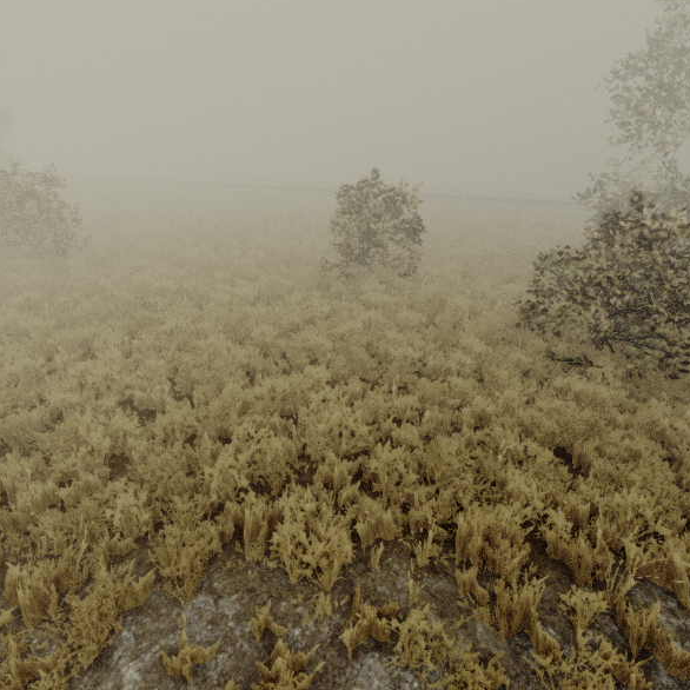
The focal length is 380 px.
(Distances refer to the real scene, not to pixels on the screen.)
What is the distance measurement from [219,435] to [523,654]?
13.7 feet

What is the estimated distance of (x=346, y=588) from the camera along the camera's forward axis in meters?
3.62

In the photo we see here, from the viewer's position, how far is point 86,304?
8195mm

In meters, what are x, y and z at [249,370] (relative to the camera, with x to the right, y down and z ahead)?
(-1.78, 0.46, 6.96)

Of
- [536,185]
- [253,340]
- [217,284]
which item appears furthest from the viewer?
[536,185]

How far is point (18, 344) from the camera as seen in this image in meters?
6.89

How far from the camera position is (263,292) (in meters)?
10.0

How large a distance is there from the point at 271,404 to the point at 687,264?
23.7 ft

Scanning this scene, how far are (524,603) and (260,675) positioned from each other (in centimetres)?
217

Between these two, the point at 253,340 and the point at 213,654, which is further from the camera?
the point at 253,340

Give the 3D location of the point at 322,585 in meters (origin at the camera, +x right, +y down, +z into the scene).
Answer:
(-0.22, 2.26, 3.63)

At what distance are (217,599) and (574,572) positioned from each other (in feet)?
11.3

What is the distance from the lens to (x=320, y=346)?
726cm

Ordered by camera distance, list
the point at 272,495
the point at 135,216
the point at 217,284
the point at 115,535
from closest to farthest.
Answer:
the point at 115,535 < the point at 272,495 < the point at 217,284 < the point at 135,216

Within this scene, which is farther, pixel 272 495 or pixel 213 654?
pixel 272 495

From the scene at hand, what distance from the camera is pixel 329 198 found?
1272 inches

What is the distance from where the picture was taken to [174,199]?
86.8 feet

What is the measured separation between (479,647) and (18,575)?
3.93 meters

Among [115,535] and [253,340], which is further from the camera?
[253,340]

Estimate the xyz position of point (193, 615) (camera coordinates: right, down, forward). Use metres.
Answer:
(-1.30, 2.31, 3.28)

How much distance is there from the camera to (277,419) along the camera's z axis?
18.1ft

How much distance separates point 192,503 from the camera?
13.4 feet
